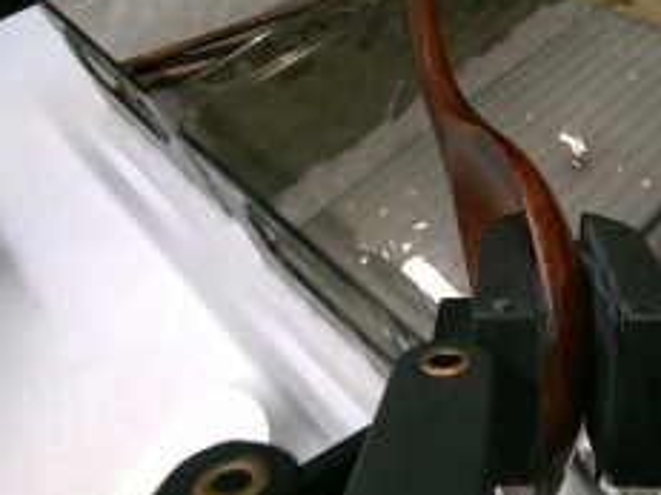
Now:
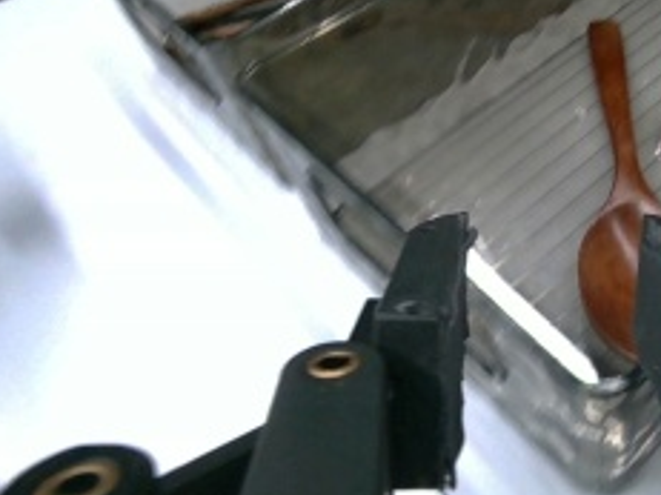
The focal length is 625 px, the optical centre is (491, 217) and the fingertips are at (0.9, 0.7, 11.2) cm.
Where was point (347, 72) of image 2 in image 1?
[285, 113]
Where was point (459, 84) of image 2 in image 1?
[390, 120]
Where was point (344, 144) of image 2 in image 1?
[283, 179]
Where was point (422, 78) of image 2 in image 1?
[355, 116]
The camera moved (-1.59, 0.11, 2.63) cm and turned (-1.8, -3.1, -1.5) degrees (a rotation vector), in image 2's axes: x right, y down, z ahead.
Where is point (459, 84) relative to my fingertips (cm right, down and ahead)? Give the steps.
Same point in image 1: (390, 120)
Lens distortion: small
With the camera's turn undone = (390, 120) rotated by (1.8, 3.1, 1.5) degrees = (427, 98)
Disparity in x = 427 - 459 = -32 px
Pixels from centre = 427 - 491 = -64 px
Depth = (focal length * move right - pixels from centre * move ahead) / disparity = (625 * (-1.59) - (-64) * 2.63) / (-32) = (-993.75 - (-168.32)) / (-32) = -825.43 / (-32) = 25.8 cm
Right of the camera = (x - centre x) * depth / focal length = (459 - 491) * 25.8 / 625 = -1.3 cm
Down from the camera = (y - centre y) * depth / focal length = (84 - 217) * 25.8 / 625 = -5.5 cm
Offset = (right, down, depth) - fingertips = (-1.3, -5.5, 25.8) - (0.9, 0.7, 11.2) = (-2.2, -6.2, 14.6) cm
Is that point where the fingertips would close? no
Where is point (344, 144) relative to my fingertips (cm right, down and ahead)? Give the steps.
Same point in image 1: (283, 179)
Lens distortion: small, but the shift is too small to rely on once the turn is undone
Depth by eye: about 23.8 cm
Right of the camera = (x - centre x) * depth / focal length = (344 - 491) * 23.8 / 625 = -5.6 cm
Down from the camera = (y - centre y) * depth / focal length = (144 - 217) * 23.8 / 625 = -2.8 cm
Offset = (right, down, depth) - fingertips = (-5.6, -2.8, 23.8) - (0.9, 0.7, 11.2) = (-6.5, -3.5, 12.6) cm
Is that point where the fingertips would close? no
